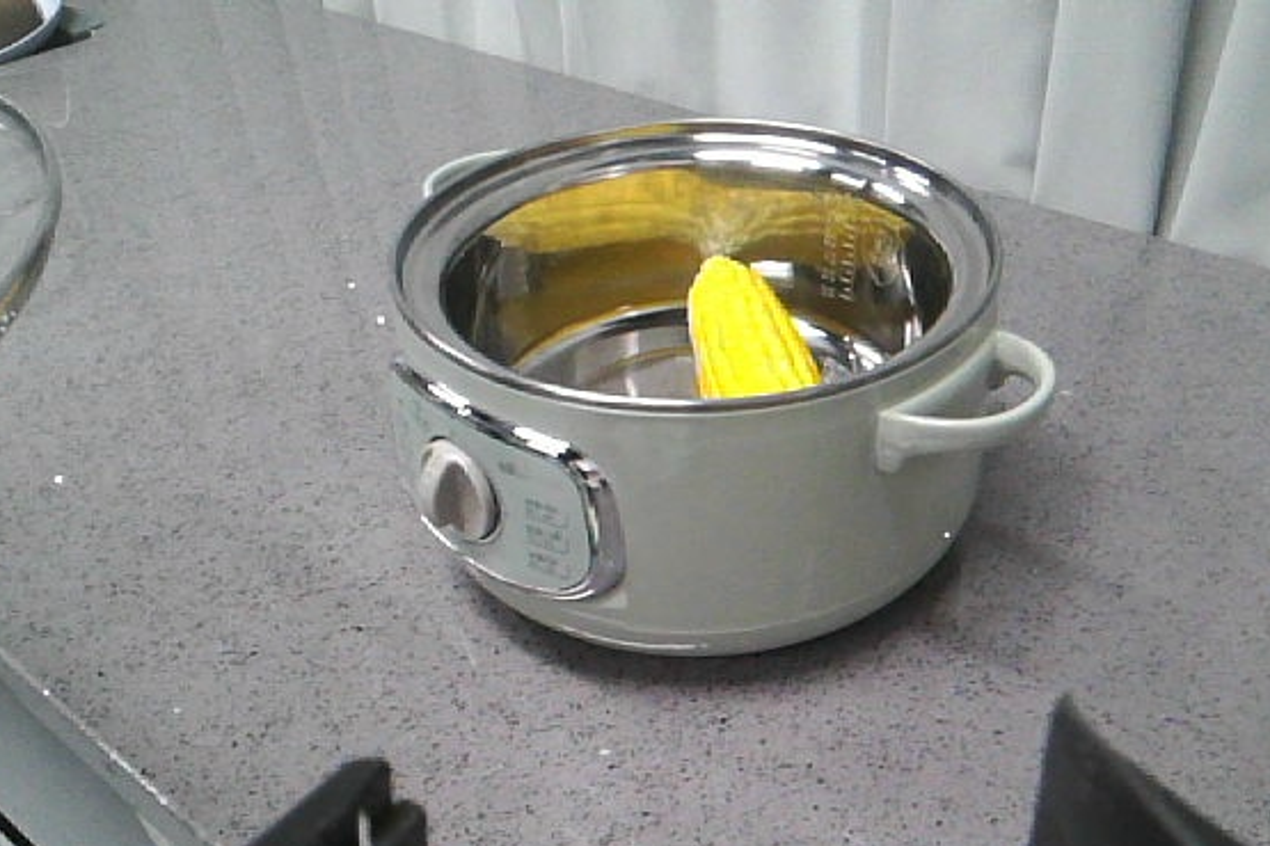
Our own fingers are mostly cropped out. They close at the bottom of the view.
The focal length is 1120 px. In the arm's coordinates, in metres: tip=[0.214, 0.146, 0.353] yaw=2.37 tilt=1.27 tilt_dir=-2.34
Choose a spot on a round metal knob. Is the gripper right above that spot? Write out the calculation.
Round metal knob: at (456, 492)
Going straight down, the gripper lands: below the picture
Offset right in the picture ≈ -0.096 m
Offset up in the picture ≈ 0.253 m
Picture right, in the arm's axes = (cos(yaw), sin(yaw)) = (cos(2.37), sin(2.37)) = (-0.717, 0.697)
Picture up, in the arm's axes = (-sin(yaw), cos(yaw)) = (-0.697, -0.717)
Move = offset right × picture right + offset up × picture up = -0.096 × (-0.717, 0.697) + 0.253 × (-0.697, -0.717) = (-0.108, -0.248) m
Goal = tip + move = (0.214, 0.146) + (-0.108, -0.248) = (0.106, -0.102) m
Length of the move = √((-0.108)² + (-0.248)²) = 0.270 m
Lined up (within 0.02 m)? 0.270 ≥ 0.02, so no
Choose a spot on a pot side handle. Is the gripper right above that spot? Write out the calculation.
Pot side handle: at (902, 435)
Going straight down, the gripper lands: below the picture
Offset right in the picture ≈ 0.060 m
Offset up in the picture ≈ 0.242 m
Picture right, in the arm's axes = (cos(yaw), sin(yaw)) = (cos(2.37), sin(2.37)) = (-0.717, 0.697)
Picture up, in the arm's axes = (-sin(yaw), cos(yaw)) = (-0.697, -0.717)
Move = offset right × picture right + offset up × picture up = 0.060 × (-0.717, 0.697) + 0.242 × (-0.697, -0.717) = (-0.212, -0.132) m
Goal = tip + move = (0.214, 0.146) + (-0.212, -0.132) = (0.002, 0.014) m
Length of the move = √((-0.212)² + (-0.132)²) = 0.250 m
Lined up (within 0.02 m)? 0.250 ≥ 0.02, so no
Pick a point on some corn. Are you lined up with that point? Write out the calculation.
Corn: at (749, 348)
Going straight down, the gripper lands: below the picture
Offset right in the picture ≈ 0.012 m
Offset up in the picture ≈ 0.331 m
Picture right, in the arm's axes = (cos(yaw), sin(yaw)) = (cos(2.37), sin(2.37)) = (-0.717, 0.697)
Picture up, in the arm's axes = (-sin(yaw), cos(yaw)) = (-0.697, -0.717)
Move = offset right × picture right + offset up × picture up = 0.012 × (-0.717, 0.697) + 0.331 × (-0.697, -0.717) = (-0.239, -0.229) m
Goal = tip + move = (0.214, 0.146) + (-0.239, -0.229) = (-0.025, -0.083) m
Length of the move = √((-0.239)² + (-0.229)²) = 0.331 m
Lined up (within 0.02 m)? 0.331 ≥ 0.02, so no
